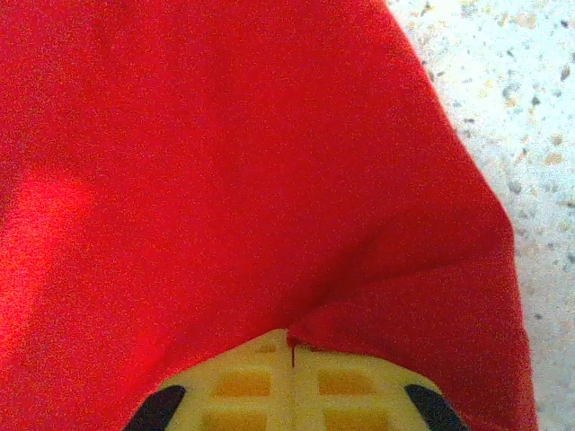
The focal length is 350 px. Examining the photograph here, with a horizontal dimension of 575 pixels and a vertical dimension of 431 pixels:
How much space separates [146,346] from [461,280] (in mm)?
95

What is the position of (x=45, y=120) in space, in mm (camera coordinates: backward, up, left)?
(-113, 32, 79)

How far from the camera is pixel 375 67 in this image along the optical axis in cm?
9.7

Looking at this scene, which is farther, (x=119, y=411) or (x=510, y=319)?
(x=119, y=411)

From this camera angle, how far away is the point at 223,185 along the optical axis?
0.104 m

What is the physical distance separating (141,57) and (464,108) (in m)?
0.096

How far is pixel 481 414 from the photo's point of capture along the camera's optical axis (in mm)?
88

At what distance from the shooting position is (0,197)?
113 millimetres

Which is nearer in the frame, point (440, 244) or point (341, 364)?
point (341, 364)

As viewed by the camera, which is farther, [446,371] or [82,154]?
[82,154]

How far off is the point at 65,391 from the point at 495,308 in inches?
5.19

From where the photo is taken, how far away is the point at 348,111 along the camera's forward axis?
99 millimetres

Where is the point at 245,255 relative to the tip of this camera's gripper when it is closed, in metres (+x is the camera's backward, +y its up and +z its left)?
(-0.010, 0.024, 0.014)

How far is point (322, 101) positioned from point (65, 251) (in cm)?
9.4

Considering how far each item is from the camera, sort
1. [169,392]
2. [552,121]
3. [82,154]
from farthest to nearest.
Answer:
1. [82,154]
2. [552,121]
3. [169,392]

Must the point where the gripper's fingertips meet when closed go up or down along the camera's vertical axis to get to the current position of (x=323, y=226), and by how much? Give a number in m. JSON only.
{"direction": "up", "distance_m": 0.032}

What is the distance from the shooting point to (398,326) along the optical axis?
0.092 m

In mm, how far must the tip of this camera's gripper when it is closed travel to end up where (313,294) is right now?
16

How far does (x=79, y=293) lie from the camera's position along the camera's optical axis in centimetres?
11.3

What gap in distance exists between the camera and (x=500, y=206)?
0.298ft

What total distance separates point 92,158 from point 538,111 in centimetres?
12.9

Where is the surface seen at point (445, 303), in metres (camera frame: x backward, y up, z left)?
(-0.092, -0.022, -0.041)

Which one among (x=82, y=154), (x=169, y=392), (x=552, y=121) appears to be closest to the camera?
(x=169, y=392)

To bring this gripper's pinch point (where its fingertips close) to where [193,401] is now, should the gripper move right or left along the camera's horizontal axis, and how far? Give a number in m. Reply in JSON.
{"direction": "left", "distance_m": 0.018}

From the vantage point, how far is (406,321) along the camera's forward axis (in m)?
0.092

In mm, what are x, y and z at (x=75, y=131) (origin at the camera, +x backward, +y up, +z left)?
(-112, 28, 69)
